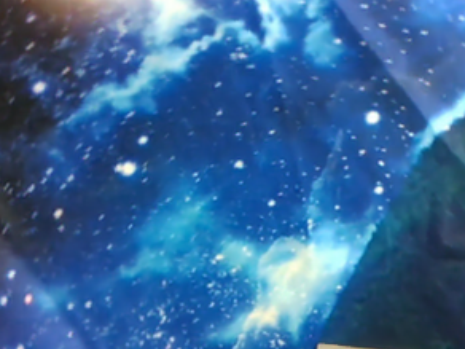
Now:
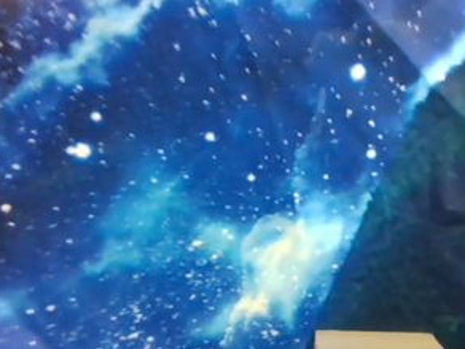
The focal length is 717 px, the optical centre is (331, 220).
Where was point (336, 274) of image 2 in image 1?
[340, 294]
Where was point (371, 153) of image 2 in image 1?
[379, 190]
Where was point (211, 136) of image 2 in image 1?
[239, 164]
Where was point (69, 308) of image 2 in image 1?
[104, 306]
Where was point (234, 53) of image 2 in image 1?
[267, 94]
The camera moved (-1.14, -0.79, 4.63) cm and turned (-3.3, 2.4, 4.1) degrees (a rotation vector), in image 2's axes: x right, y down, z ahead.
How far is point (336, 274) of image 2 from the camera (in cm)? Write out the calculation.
Same point in image 1: (340, 294)
Lens distortion: small
Corrected for the turn = (340, 294) rotated by (3.3, -2.4, -4.1) degrees = (314, 253)
Shift in x = 314 - 336 = -22 px
Pixels from centre = 314 - 331 = -17 px
Depth = (focal length · move right - pixels from centre · move ahead) / shift = (717 · (-1.14) - (-17) · 4.63) / (-22) = (-817.38 - (-78.71)) / (-22) = -738.67 / (-22) = 33.6 cm
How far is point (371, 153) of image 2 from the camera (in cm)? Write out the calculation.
Same point in image 1: (379, 190)
Lens distortion: small
Corrected for the turn = (379, 190) rotated by (3.3, -2.4, -4.1) degrees = (345, 146)
Shift in x = 345 - 371 = -26 px
Pixels from centre = 345 - 331 = 14 px
Depth = (focal length · move right - pixels from centre · move ahead) / shift = (717 · (-1.14) - 14 · 4.63) / (-26) = (-817.38 - 64.82) / (-26) = -882.2 / (-26) = 33.9 cm
